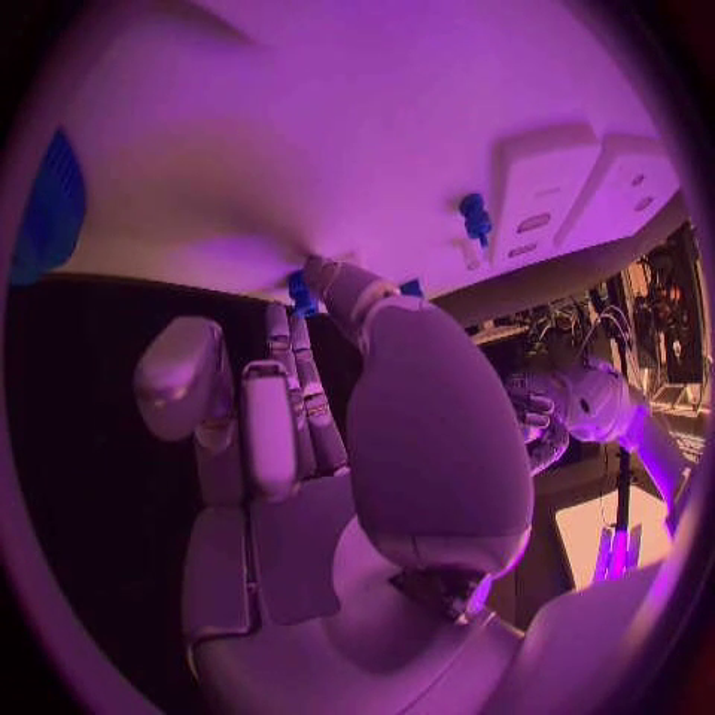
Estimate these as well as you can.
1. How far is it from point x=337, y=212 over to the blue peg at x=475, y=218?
Best guess: 72 millimeters.
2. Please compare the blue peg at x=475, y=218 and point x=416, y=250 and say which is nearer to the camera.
Should be the blue peg at x=475, y=218.
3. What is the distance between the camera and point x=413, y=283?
That's 175 millimeters.
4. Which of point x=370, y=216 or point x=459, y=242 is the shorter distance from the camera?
Point x=370, y=216.
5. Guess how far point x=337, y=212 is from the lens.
Somewhere near 84 millimeters.
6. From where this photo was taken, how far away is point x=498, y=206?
It's about 81 millimeters away.
